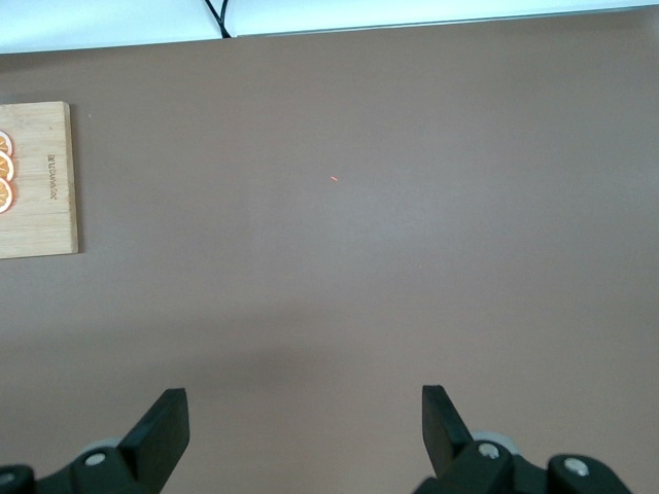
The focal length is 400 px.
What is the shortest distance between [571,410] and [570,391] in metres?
0.030

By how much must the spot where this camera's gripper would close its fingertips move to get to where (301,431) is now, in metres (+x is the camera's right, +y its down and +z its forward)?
(-0.038, 0.230, 0.463)

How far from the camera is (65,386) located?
624 mm

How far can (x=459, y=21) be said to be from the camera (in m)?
0.639

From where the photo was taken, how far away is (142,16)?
0.624m

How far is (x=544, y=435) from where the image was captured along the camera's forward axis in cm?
63.0

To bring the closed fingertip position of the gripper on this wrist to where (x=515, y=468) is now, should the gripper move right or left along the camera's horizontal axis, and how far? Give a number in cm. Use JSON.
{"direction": "right", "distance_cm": 5.6}

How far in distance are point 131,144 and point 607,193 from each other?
30.22 inches

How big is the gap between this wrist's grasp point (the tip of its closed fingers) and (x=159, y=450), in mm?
59

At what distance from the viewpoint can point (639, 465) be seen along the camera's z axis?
63.1 cm

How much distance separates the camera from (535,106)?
0.638 m

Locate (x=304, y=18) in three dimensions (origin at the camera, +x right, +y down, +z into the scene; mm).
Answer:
(-44, -368, 630)

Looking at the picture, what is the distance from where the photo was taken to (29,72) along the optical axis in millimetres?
631

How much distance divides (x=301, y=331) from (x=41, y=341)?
16.20 inches

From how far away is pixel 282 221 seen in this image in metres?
0.631

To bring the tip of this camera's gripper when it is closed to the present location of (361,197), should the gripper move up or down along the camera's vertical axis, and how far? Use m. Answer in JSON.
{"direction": "up", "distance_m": 0.142}

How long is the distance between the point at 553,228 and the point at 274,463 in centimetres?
58.1

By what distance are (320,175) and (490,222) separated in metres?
0.281

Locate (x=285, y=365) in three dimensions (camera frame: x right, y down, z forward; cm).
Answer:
(-7.3, 18.5, 62.8)

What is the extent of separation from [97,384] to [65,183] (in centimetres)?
31.9

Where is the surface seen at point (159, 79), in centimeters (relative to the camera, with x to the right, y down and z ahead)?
(-27.7, -27.1, 63.3)

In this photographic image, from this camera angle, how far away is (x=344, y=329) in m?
0.630
